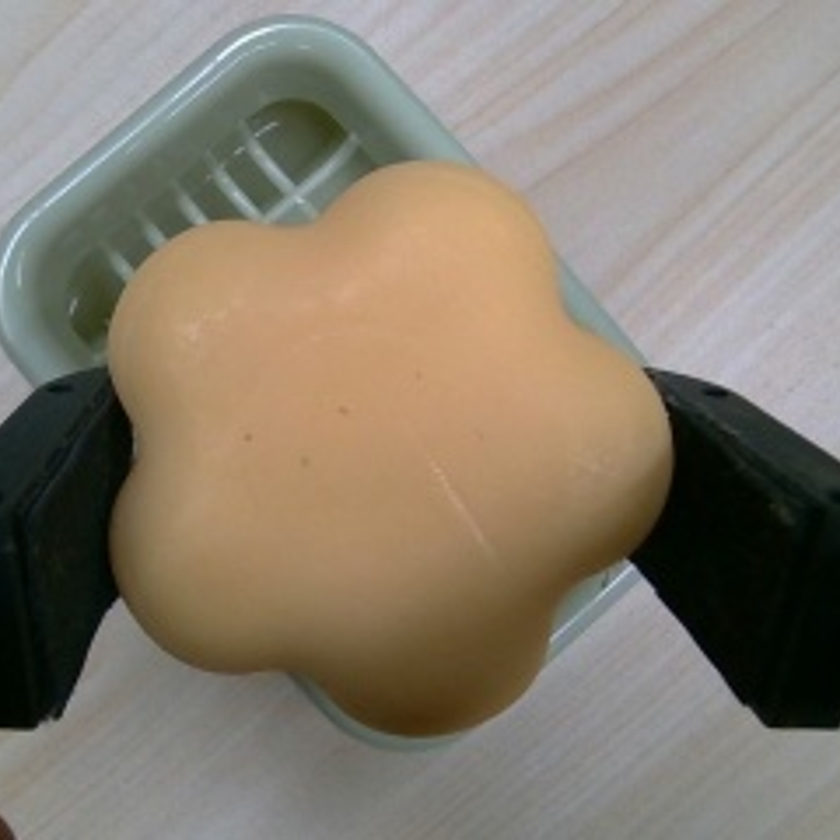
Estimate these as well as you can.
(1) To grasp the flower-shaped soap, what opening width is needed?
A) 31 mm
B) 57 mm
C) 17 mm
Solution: B
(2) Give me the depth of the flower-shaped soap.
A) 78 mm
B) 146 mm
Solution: A
